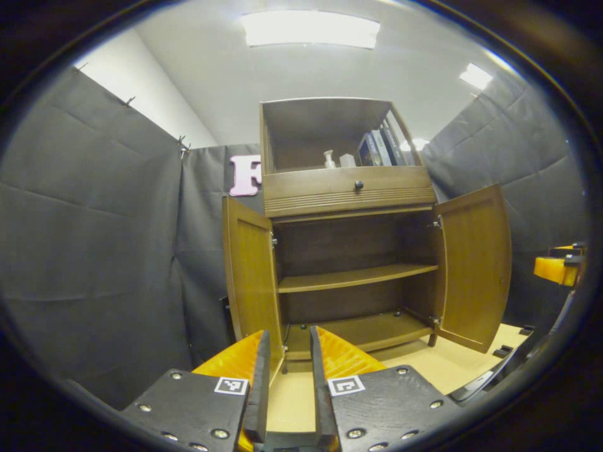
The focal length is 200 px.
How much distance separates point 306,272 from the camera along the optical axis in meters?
0.902

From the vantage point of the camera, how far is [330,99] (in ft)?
2.380

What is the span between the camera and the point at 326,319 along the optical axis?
0.892 metres

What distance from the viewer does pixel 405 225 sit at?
0.836 metres

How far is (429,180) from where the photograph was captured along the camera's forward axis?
0.619 meters

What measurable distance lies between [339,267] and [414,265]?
349 mm

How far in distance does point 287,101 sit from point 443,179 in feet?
2.883

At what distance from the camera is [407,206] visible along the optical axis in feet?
2.066

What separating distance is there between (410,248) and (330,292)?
442mm

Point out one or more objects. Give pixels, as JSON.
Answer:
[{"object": "small white bottle", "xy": [328, 158]}, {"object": "small dark knob", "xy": [358, 184]}, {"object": "bottom board", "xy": [363, 329]}]

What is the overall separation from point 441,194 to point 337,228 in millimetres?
601

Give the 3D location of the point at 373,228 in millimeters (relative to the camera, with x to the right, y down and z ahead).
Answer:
(349, 11, 930)

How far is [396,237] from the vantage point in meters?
0.938

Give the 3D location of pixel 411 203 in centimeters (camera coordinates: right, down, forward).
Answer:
(38.3, -9.1, 61.9)

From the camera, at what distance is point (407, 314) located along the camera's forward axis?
0.784 meters
